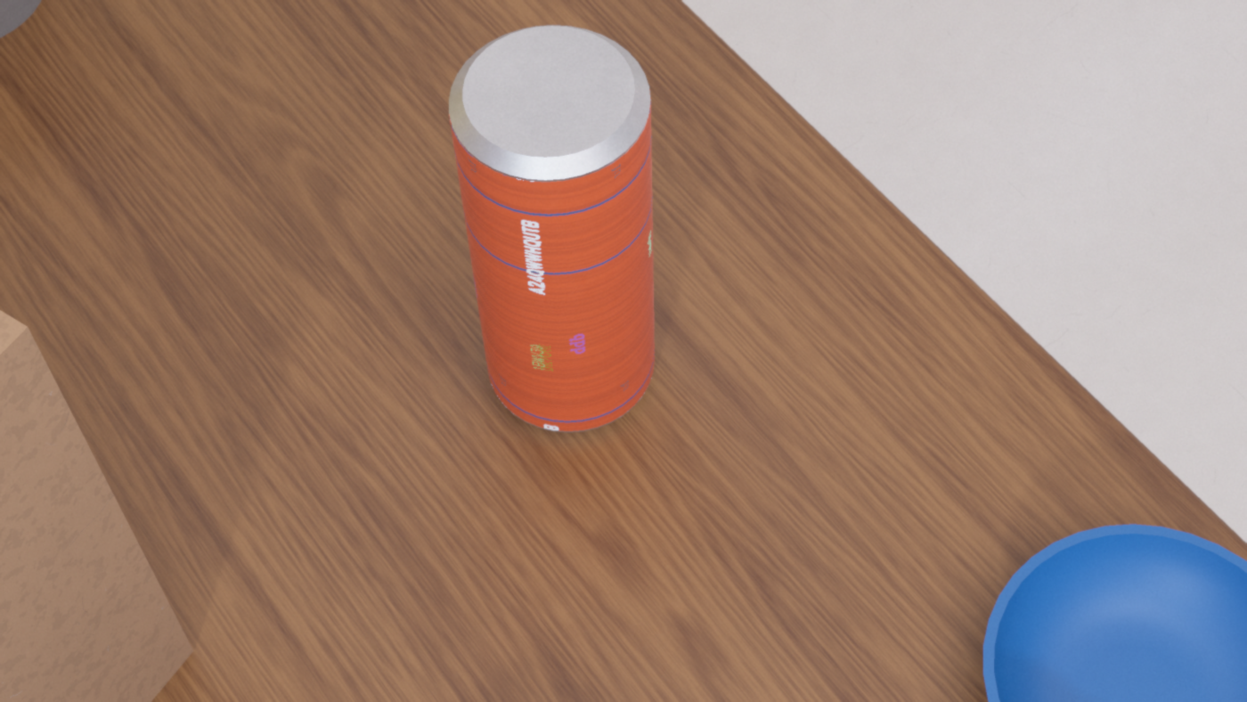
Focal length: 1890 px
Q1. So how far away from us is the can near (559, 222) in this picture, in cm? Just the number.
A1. 49.7

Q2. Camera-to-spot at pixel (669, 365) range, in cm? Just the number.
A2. 60.5

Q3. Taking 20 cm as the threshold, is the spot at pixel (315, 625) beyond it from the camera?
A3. Yes.

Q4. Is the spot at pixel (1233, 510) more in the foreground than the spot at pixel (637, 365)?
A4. No.

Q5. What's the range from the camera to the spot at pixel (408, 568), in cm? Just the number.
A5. 56.7

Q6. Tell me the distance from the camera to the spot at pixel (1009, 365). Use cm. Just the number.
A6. 60.2

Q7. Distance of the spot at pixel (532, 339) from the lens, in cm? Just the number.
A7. 54.6

